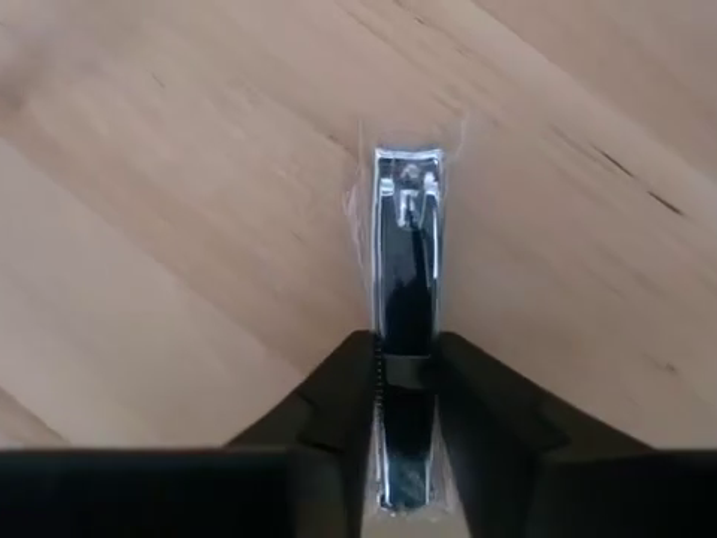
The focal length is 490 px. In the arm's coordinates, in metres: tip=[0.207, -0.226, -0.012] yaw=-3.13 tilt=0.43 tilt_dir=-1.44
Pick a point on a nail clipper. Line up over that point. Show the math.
Nail clipper: pixel (405, 322)
Going straight down, the gripper lands at: (405, 357)
Error right in the picture ~ -0.001 m
Error up in the picture ~ 0.009 m
Picture right, in the arm's axes = (cos(yaw), sin(yaw)) = (cos(-3.13), sin(-3.13)) = (-1.000, -0.012)
Picture up, in the arm's axes = (-sin(yaw), cos(yaw)) = (0.012, -1.000)
Move = error right * picture right + error up * picture up = -0.001 * (-1.000, -0.012) + 0.009 * (0.012, -1.000) = (0.001, -0.009) m
New position = tip + move = (0.207, -0.226) + (0.001, -0.009) = (0.208, -0.235) m
Length of the move = sqrt(0.001**2 + (-0.009)**2) = 0.009 m
Lined up before moving (within 0.02 m)? 0.009 < 0.02, so yes
